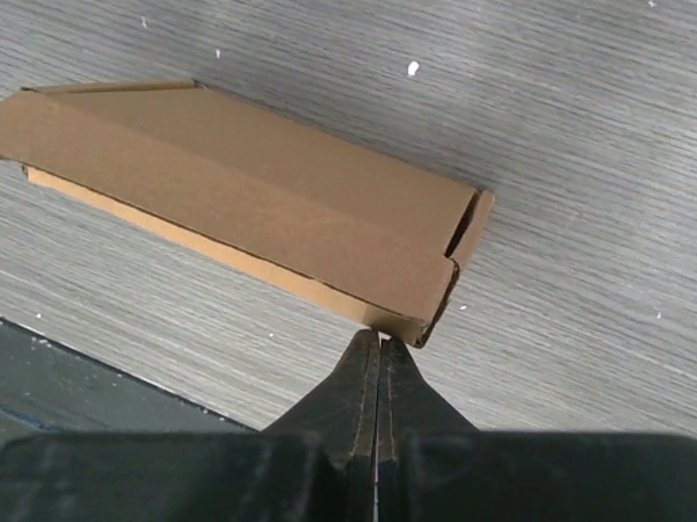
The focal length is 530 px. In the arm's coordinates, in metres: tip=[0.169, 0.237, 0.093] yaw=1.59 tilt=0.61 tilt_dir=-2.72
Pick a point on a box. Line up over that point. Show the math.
Box: at (369, 236)
Where the gripper would land: (432, 269)
Offset right in the image ≈ 0.000 m
Offset up in the image ≈ 0.034 m
Image right, in the arm's axes = (cos(yaw), sin(yaw)) = (cos(1.59), sin(1.59)) = (-0.019, 1.000)
Image up, in the arm's axes = (-sin(yaw), cos(yaw)) = (-1.000, -0.019)
Move = offset right × image right + offset up × image up = 0.000 × (-0.019, 1.000) + 0.034 × (-1.000, -0.019) = (-0.034, -0.001) m
New position = tip + move = (0.169, 0.237) + (-0.034, -0.001) = (0.135, 0.236) m
Distance to move = √((-0.034)² + (-0.001)²) = 0.034 m
Lined up before the move (within 0.02 m)? 0.034 ≥ 0.02, so no
